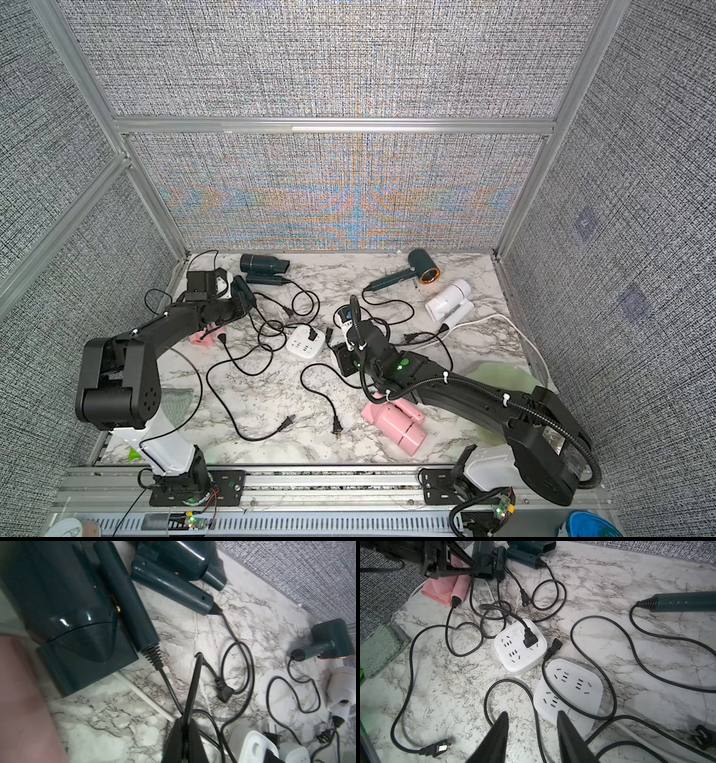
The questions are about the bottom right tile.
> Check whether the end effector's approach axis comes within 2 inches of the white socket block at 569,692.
No
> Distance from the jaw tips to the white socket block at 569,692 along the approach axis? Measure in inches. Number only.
3.6
